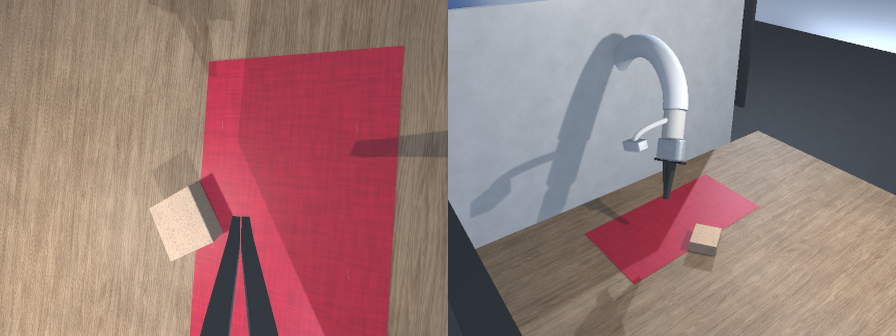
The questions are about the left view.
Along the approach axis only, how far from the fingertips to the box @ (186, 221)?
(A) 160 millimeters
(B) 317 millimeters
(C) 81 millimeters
C
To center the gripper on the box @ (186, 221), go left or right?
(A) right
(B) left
B
